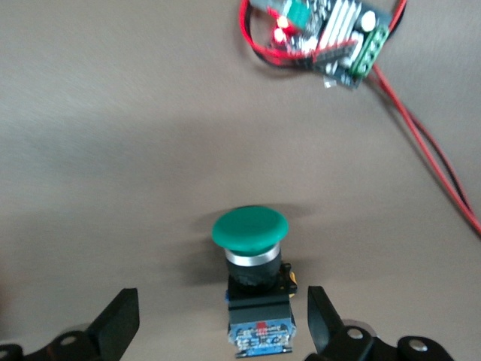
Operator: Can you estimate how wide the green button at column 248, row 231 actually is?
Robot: roughly 3.8 centimeters
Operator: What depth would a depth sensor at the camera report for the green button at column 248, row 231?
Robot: roughly 14.4 centimeters
